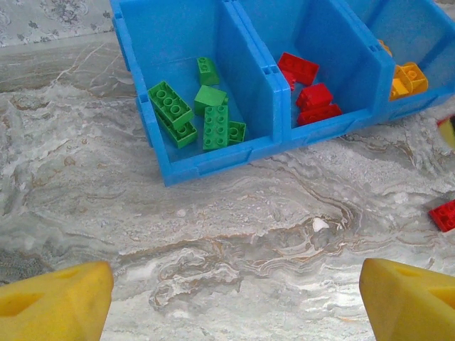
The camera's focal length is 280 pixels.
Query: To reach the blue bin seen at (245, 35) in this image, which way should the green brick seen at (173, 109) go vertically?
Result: Up.
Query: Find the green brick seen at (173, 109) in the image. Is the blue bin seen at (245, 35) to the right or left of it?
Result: Right.
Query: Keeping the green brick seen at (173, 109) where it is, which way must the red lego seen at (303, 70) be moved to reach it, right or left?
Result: Left.
